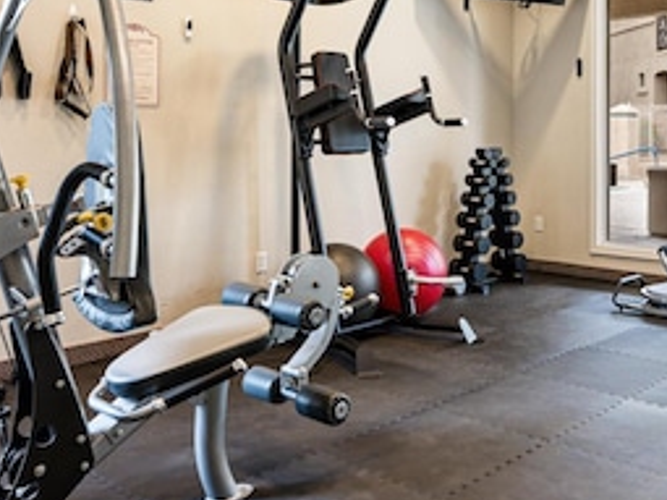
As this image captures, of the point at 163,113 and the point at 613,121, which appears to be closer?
the point at 163,113

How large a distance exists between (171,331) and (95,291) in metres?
0.26

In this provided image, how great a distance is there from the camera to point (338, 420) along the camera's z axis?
3.02m

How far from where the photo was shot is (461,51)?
628 centimetres

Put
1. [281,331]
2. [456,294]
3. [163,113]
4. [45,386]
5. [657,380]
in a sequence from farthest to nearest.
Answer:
[456,294] → [163,113] → [657,380] → [281,331] → [45,386]

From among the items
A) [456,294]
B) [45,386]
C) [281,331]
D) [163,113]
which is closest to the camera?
[45,386]

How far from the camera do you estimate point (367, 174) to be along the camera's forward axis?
5.81 metres

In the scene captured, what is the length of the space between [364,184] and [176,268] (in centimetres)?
153

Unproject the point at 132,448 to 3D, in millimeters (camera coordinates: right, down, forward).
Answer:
(-736, 741, 3454)

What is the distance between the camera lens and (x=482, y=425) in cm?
341

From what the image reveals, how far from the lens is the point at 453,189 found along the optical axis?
6.40 metres

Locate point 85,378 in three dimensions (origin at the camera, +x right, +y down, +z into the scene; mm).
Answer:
(-1178, 598, 4427)

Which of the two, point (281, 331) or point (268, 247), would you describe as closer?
point (281, 331)

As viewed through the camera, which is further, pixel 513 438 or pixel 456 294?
pixel 456 294

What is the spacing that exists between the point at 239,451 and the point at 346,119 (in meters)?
1.93

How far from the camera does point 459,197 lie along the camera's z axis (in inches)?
253

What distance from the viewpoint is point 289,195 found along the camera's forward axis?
5.35 m

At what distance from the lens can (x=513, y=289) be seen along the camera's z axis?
241 inches

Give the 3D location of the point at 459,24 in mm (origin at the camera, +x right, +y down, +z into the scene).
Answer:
(1019, -1845, 6246)

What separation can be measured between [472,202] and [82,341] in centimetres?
281

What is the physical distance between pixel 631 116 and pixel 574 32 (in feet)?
6.45

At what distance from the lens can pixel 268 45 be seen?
5.12 m

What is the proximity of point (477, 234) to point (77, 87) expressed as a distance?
9.75 ft
